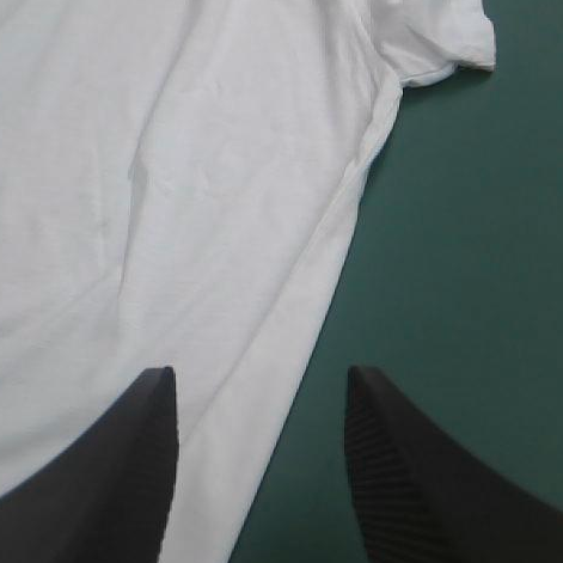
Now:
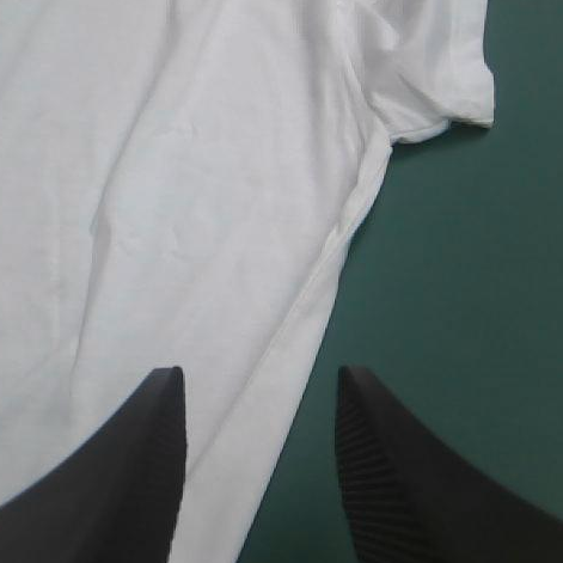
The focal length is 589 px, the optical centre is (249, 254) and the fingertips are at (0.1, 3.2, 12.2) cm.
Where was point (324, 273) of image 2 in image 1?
[345, 198]
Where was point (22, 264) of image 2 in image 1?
[68, 207]
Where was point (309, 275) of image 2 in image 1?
[331, 201]
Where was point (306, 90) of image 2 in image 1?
[320, 47]
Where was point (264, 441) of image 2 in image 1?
[296, 344]
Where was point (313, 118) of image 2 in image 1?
[328, 71]
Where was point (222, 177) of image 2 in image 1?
[247, 126]
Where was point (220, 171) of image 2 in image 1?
[245, 121]
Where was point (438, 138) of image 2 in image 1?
[445, 81]
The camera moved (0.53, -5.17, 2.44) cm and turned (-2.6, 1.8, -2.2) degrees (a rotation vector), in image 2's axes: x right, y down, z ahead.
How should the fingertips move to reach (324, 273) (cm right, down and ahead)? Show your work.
Same point in image 1: (345, 198)
Lens distortion: small
Corrected for the turn = (345, 198) rotated by (2.6, -1.8, 2.2) degrees = (329, 175)
Disparity in y = 175 - 273 = -98 px
Pixels from centre = 175 - 254 = -79 px
Depth = (focal length * move down - pixels from centre * move ahead) / disparity = (589 * (-5.17) - (-79) * 2.44) / (-98) = (-3045.13 - (-192.76)) / (-98) = -2852.37 / (-98) = 29.1 cm
Right of the camera = (x - centre x) * depth / focal length = (324 - 249) * 29.1 / 589 = 3.7 cm
Down from the camera = (y - centre y) * depth / focal length = (273 - 254) * 29.1 / 589 = 0.9 cm
Offset = (right, down, depth) - fingertips = (3.7, 0.9, 29.1) - (0.1, 3.2, 12.2) = (3.6, -2.3, 16.9) cm
Would the fingertips close on that exact spot? no
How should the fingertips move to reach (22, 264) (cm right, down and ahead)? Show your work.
Same point in image 1: (68, 207)
Lens distortion: small
Corrected for the turn = (68, 207) rotated by (2.6, -1.8, 2.2) degrees = (49, 172)
Disparity in y = 172 - 264 = -92 px
Pixels from centre = 172 - 254 = -82 px
Depth = (focal length * move down - pixels from centre * move ahead) / disparity = (589 * (-5.17) - (-82) * 2.44) / (-92) = (-3045.13 - (-200.08)) / (-92) = -2845.05 / (-92) = 30.9 cm
Right of the camera = (x - centre x) * depth / focal length = (22 - 249) * 30.9 / 589 = -11.9 cm
Down from the camera = (y - centre y) * depth / focal length = (264 - 254) * 30.9 / 589 = 0.5 cm
Offset = (right, down, depth) - fingertips = (-11.9, 0.5, 30.9) - (0.1, 3.2, 12.2) = (-12.0, -2.7, 18.7) cm
Would the fingertips close on that exact spot? no
